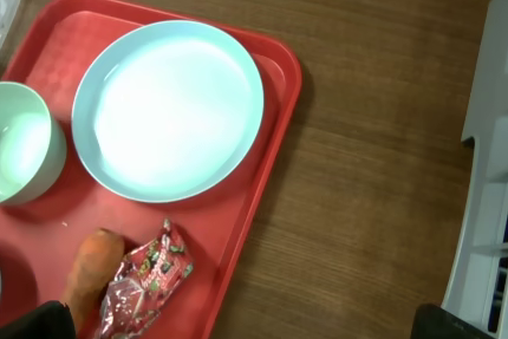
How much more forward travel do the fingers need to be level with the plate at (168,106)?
11.8 inches.
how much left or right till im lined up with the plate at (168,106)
2.8 inches left.
